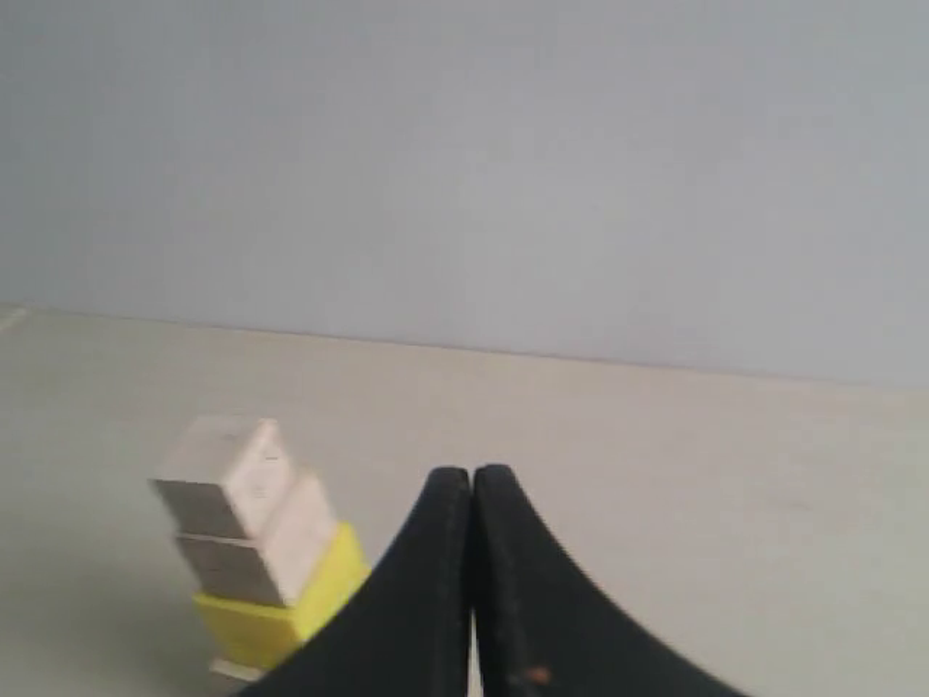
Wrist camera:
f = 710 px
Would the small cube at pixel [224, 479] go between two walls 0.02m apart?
no
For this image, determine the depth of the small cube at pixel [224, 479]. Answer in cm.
~31.2cm
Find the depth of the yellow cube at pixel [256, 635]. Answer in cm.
~37.1cm
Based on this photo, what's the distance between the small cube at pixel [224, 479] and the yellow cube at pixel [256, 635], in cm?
~11.1cm
